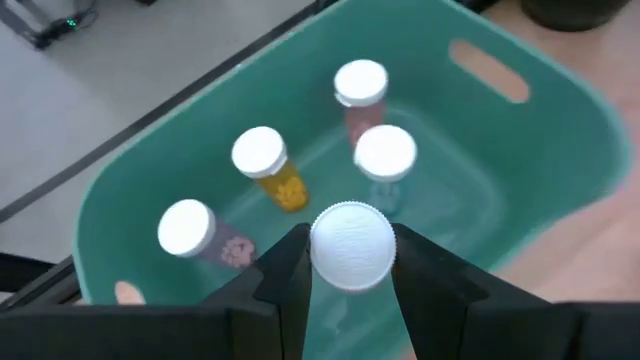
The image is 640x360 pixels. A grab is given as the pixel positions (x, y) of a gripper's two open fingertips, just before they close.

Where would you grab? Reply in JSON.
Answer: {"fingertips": [[339, 179], [431, 178]]}

